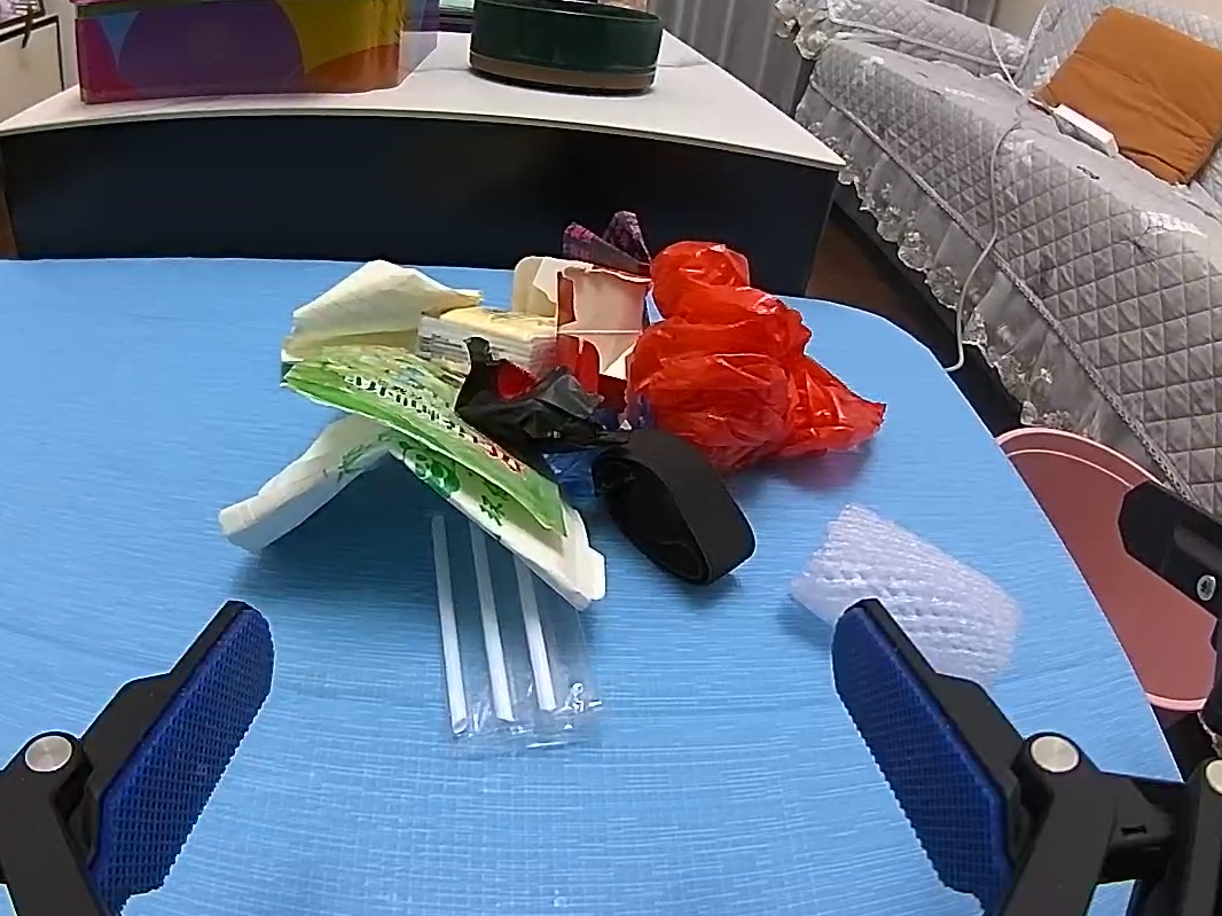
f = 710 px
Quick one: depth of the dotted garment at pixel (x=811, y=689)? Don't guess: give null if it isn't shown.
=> null
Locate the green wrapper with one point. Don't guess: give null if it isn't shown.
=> (x=441, y=440)
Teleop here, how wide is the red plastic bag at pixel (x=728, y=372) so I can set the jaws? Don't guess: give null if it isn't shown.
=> 6.8cm
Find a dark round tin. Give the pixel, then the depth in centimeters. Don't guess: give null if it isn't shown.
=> (x=568, y=39), 43.3cm
